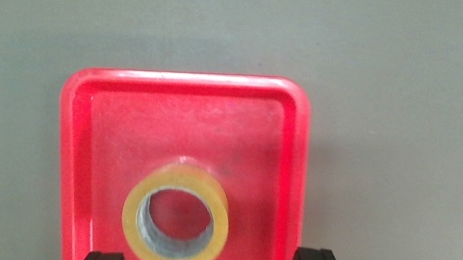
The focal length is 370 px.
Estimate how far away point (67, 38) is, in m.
0.41
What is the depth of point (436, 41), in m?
0.41
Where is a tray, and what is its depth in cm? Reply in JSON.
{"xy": [290, 195], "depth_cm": 41.0}
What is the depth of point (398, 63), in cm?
41.4
